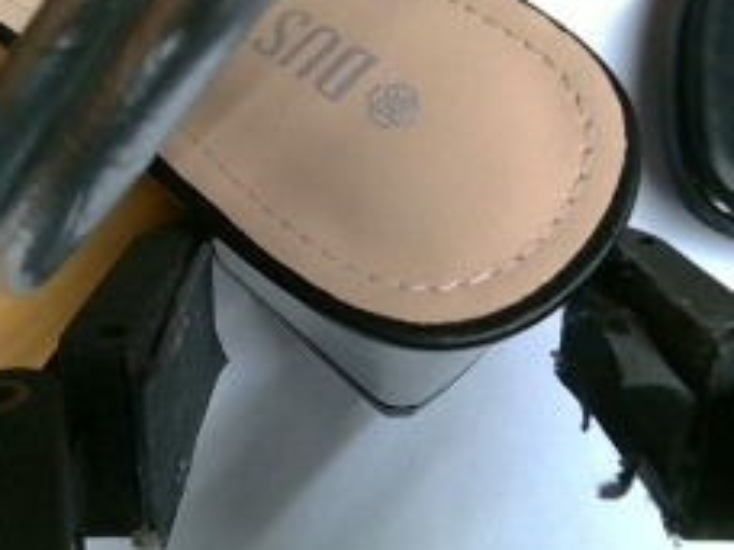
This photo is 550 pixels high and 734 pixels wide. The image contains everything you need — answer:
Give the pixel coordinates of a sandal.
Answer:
(410, 123)

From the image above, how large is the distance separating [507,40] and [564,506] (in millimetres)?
102

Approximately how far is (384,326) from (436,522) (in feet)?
0.279

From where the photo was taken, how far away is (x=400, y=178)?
85 millimetres

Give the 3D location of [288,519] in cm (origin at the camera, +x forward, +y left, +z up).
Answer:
(14.7, 1.7, -5.1)

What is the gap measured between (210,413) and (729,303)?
0.347ft

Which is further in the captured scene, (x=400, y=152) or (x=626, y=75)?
(x=626, y=75)

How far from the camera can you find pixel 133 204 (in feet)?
0.466

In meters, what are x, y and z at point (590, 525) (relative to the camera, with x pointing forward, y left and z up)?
(0.150, -0.046, -0.052)

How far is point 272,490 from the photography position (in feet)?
0.485

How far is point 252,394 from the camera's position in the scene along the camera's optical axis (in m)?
0.151

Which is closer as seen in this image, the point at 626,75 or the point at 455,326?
the point at 455,326

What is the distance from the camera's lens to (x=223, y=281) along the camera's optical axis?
153mm

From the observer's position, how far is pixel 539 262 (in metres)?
0.079

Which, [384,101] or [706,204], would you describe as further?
[706,204]

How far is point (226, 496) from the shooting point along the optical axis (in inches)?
5.79

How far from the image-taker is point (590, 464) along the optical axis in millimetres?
152
